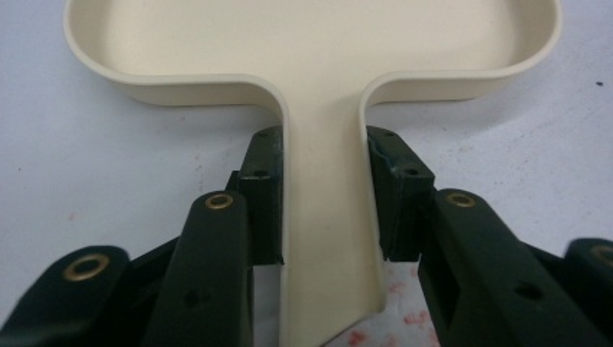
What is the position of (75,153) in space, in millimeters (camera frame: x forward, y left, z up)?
(114, 85, 7)

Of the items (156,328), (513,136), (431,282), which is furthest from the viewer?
(513,136)

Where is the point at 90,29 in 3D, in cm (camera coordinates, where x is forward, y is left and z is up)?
(11.2, 7.8, 5.2)

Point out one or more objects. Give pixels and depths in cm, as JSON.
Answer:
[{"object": "dustpan", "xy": [326, 65], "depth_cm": 11.8}]

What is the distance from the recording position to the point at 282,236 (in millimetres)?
91

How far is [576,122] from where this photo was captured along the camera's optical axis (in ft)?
0.391

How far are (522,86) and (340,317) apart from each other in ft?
0.369

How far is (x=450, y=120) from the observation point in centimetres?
11.9

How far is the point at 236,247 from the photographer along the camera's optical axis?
61 mm

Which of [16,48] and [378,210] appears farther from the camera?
[16,48]

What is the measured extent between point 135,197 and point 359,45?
0.100 meters

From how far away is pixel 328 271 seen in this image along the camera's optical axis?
0.094 metres

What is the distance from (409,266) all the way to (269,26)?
10.3cm

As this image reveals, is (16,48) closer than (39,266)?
No

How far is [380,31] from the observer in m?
0.124

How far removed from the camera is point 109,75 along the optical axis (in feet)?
0.310

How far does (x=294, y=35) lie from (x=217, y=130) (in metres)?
0.049

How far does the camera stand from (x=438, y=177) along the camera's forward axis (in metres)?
0.112
